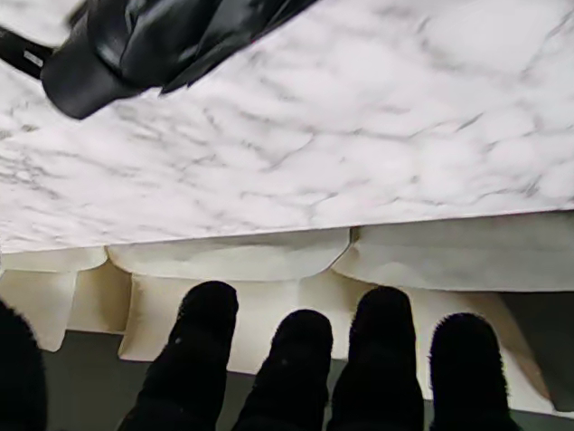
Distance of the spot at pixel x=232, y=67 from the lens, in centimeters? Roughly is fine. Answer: That's 24 cm.
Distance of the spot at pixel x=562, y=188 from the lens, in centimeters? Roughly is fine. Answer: That's 39 cm.
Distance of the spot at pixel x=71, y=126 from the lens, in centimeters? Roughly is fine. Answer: That's 31 cm.
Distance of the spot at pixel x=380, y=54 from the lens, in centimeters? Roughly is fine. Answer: That's 23 cm.
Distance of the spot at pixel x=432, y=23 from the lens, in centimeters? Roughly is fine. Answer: That's 21 cm.
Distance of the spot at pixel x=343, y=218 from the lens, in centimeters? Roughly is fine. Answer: That's 48 cm.
